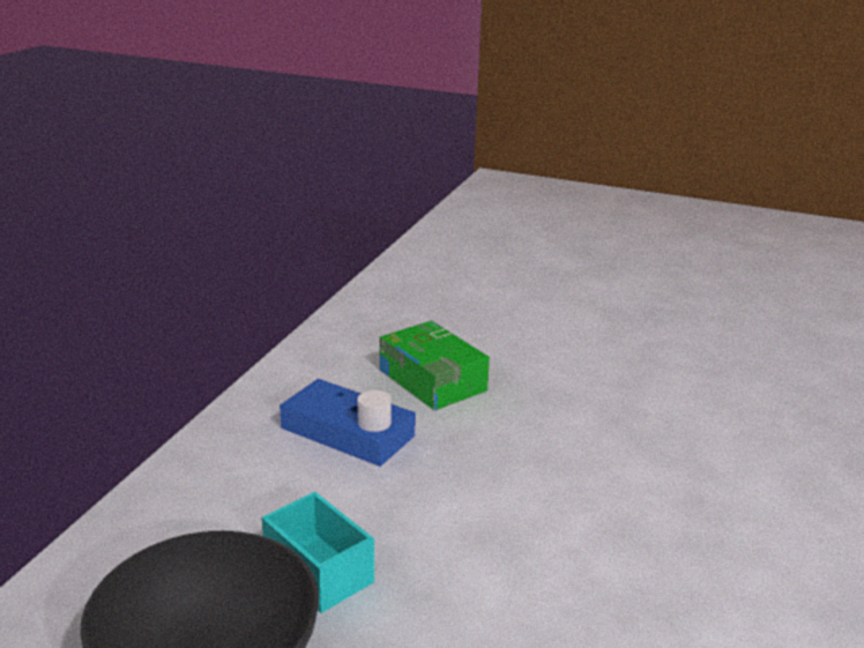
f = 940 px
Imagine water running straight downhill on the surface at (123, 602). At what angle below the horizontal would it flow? 60°
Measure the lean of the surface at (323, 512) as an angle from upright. 1°
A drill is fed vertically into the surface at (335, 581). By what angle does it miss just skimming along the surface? 0°
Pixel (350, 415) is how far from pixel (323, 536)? 164 mm
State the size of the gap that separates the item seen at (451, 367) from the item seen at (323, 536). 230 mm
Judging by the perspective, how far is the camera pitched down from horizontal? 27°
